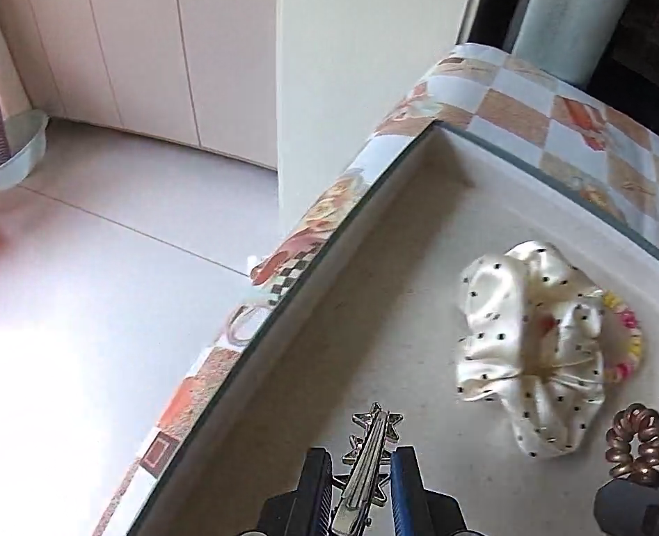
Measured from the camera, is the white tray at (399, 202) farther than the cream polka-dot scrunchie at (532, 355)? Yes.
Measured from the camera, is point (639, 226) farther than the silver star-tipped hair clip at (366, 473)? Yes.
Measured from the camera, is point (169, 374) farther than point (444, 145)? Yes.
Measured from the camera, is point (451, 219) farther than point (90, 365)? No.
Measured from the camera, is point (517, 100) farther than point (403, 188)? Yes.
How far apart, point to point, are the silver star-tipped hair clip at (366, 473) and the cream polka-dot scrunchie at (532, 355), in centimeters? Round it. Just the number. 9
